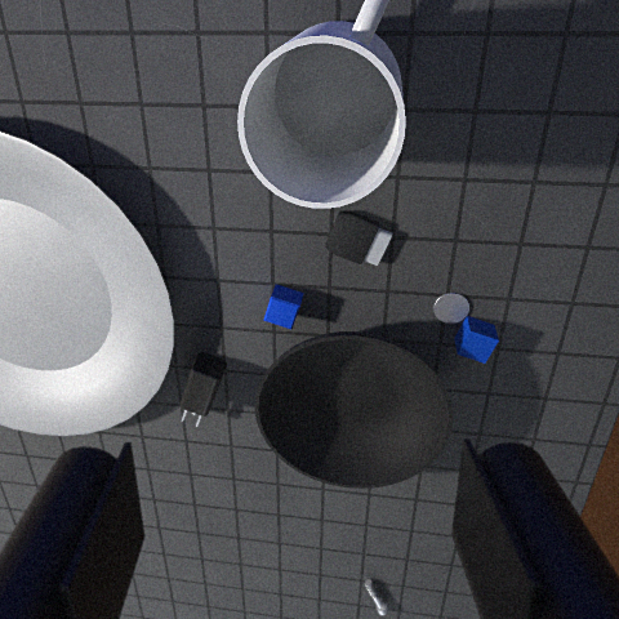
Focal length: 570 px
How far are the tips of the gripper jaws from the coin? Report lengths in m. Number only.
0.324
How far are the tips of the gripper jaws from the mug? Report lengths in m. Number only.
0.290
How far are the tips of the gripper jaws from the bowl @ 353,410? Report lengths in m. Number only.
0.366
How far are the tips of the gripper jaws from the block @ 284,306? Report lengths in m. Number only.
0.301
